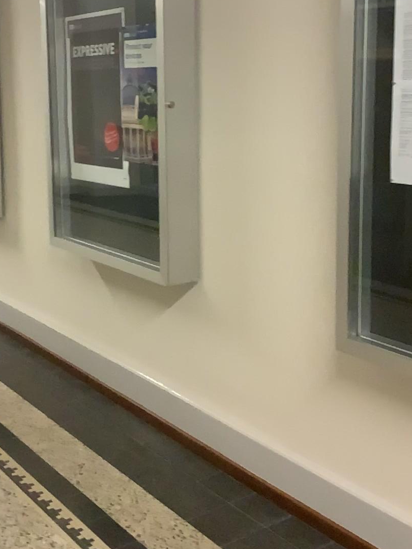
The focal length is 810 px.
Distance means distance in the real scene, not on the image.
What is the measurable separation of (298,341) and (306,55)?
100 centimetres

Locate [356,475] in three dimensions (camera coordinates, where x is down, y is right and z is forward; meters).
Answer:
(0.66, 0.50, 2.80)

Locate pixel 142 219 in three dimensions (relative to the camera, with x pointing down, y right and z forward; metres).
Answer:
(-0.25, -0.28, 3.63)

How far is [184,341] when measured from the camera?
354cm

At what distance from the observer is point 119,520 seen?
2968mm

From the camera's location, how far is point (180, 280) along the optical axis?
11.4 ft

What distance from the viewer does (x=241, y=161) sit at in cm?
307

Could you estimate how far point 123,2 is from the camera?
343 centimetres

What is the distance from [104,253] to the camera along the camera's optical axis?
3.84 metres

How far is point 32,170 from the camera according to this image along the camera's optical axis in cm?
452

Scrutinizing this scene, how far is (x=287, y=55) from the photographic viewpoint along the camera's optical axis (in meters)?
2.77

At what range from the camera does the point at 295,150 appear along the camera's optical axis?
2.81m

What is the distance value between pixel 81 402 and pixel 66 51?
1.73m

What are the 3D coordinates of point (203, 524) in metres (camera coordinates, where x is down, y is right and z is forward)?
(0.86, -0.01, 2.94)

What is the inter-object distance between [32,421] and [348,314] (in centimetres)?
175
